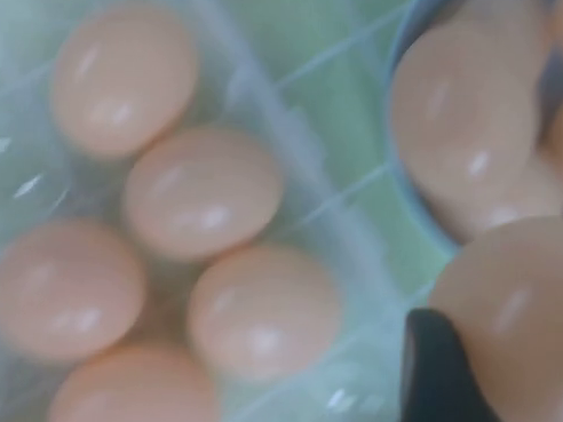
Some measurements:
- How far is the peach-orange egg at pixel <554, 343> from where the picture was taken? Tell me briefly.
- About 4.0 inches from the camera.
- dist the peach-orange egg at pixel <554, 343> to the surface at <488, 257>? Tell me briefly.
- The distance is about 0.7 inches.
- depth of the surface at <477, 151>
Tell me briefly.
- That's 8.3 inches.
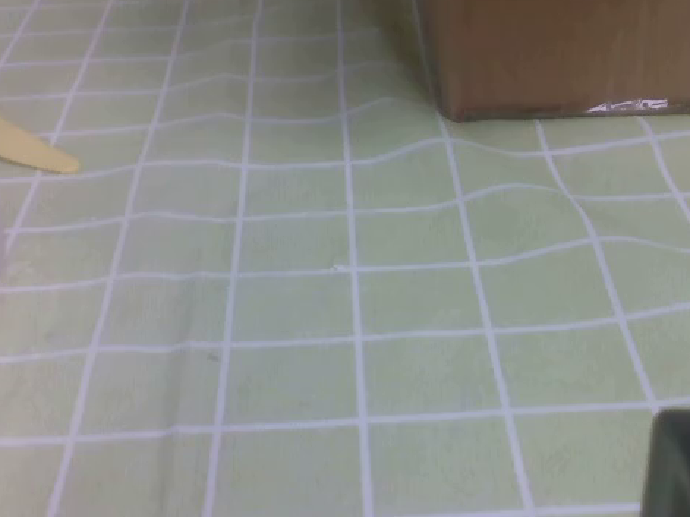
- How far is the cardboard box at pixel <610, 16> from where the picture was taken? Tell me briefly.
- About 15.7 inches from the camera.
- dist the surface at <179, 128> to the cardboard box at pixel <610, 16>? Tell me briefly.
- The distance is about 8.3 inches.
- depth of the surface at <65, 352>
Tell me briefly.
- That's 12.9 inches.
